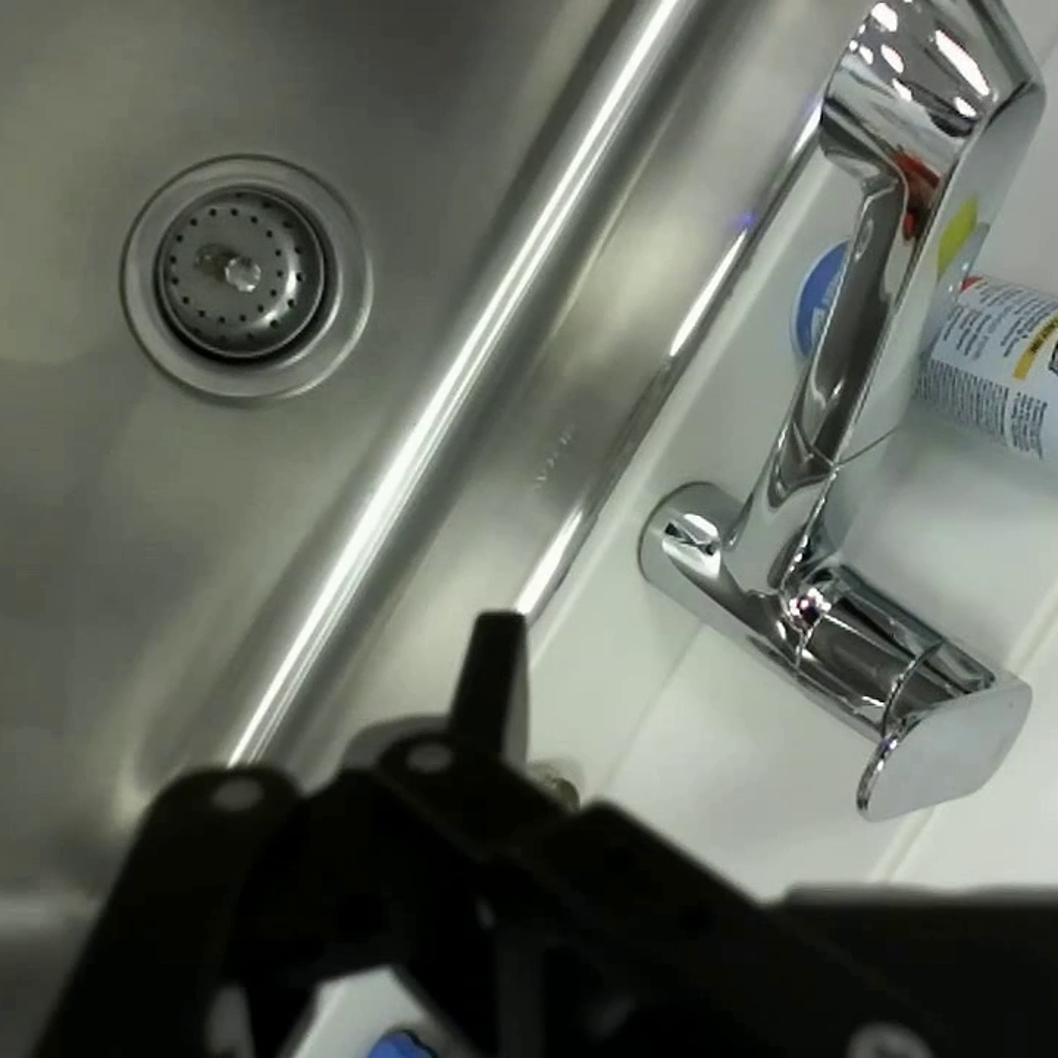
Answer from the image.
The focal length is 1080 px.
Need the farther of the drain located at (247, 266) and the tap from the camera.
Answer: That would be the drain.
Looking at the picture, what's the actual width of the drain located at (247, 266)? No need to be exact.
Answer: Something like 112 millimetres.
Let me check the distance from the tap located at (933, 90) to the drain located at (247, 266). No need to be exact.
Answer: 346 millimetres or so.
